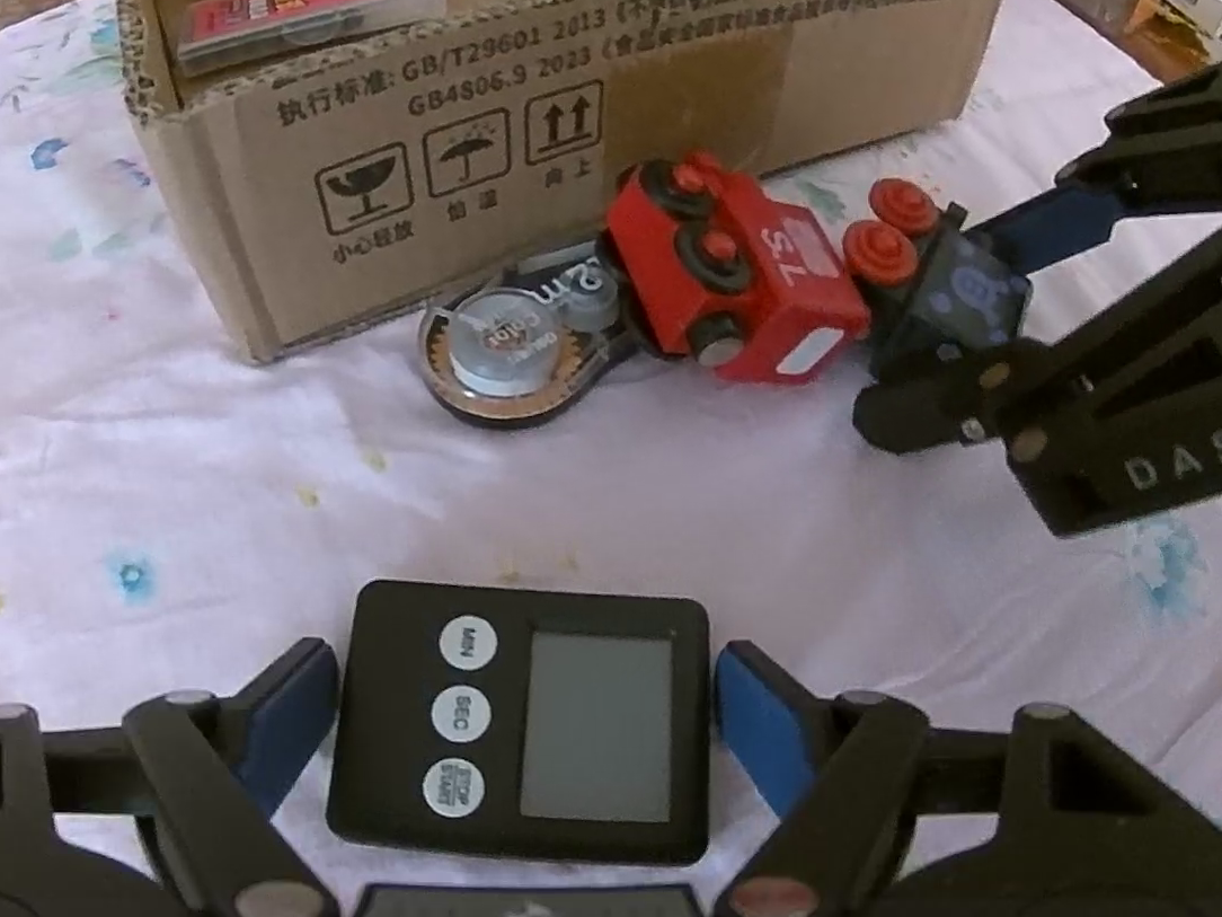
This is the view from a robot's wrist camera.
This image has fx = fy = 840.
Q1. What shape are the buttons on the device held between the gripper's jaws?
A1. The buttons are round.

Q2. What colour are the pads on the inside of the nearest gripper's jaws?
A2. The pads are blue.

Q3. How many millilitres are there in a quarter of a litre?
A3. There are 250 millilitres in a quarter of a litre.

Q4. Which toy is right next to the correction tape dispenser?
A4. The red toy vehicle

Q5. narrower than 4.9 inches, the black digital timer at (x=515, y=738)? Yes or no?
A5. Yes.

